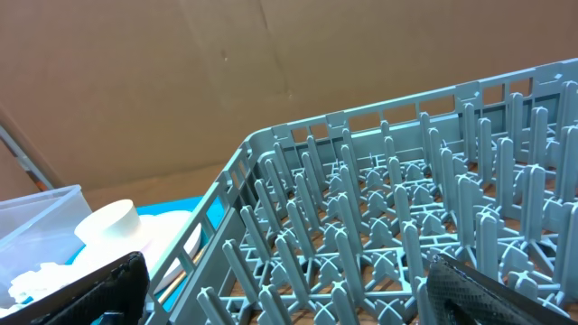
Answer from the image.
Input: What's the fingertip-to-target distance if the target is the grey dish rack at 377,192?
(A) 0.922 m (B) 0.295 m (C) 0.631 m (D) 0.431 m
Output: B
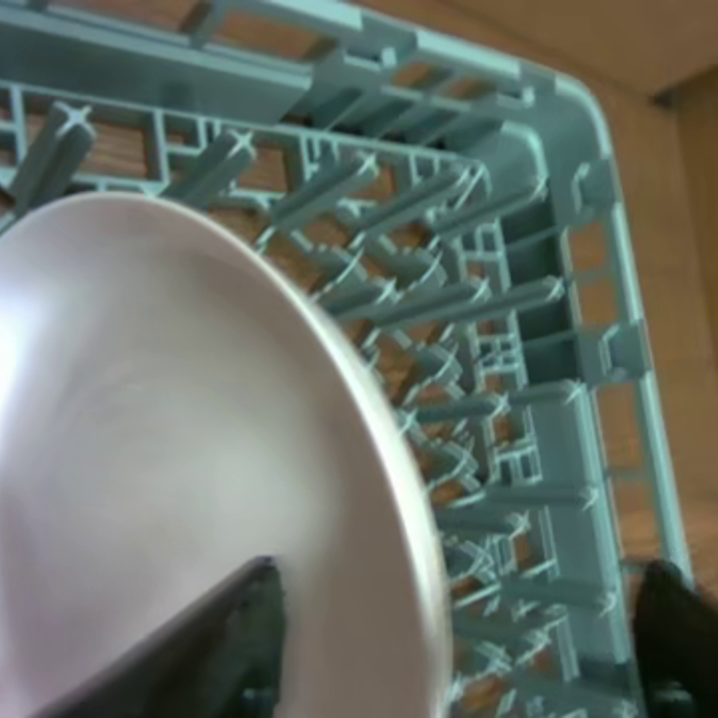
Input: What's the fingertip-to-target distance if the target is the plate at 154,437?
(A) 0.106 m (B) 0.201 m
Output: A
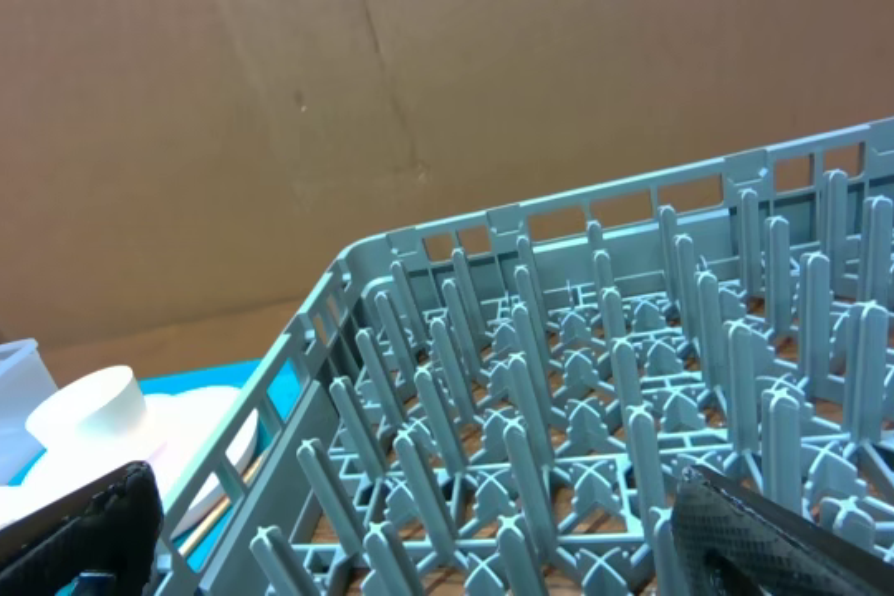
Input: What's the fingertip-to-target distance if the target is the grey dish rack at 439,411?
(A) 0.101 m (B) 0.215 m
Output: B
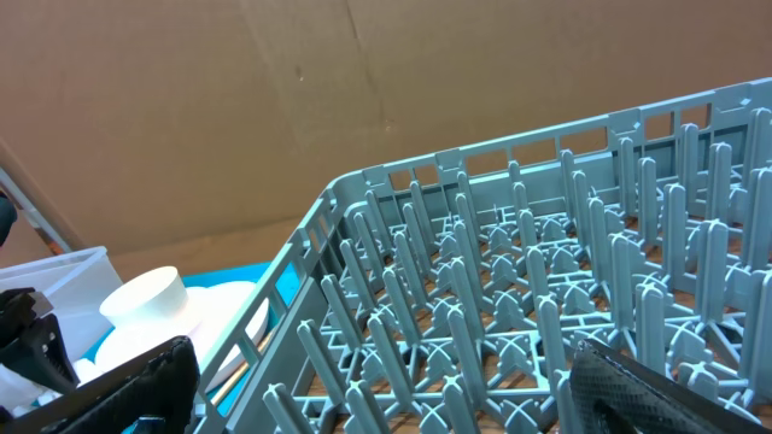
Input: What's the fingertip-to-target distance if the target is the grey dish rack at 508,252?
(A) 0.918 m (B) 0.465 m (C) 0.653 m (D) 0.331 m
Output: D
